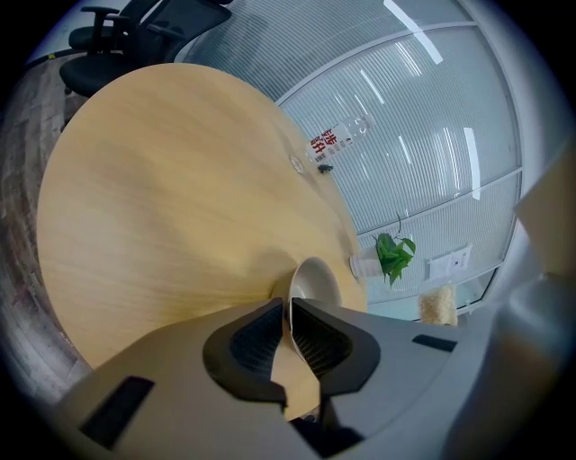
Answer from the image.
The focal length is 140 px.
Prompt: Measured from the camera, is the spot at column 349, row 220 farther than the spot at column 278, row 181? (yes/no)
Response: yes

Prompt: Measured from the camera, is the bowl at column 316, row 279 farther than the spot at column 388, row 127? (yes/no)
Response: no

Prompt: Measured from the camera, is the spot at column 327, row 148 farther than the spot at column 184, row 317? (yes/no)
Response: yes

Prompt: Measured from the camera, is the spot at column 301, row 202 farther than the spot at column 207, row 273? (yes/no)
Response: yes

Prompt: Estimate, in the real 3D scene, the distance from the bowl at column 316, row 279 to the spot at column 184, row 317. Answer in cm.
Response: 14.5 centimetres

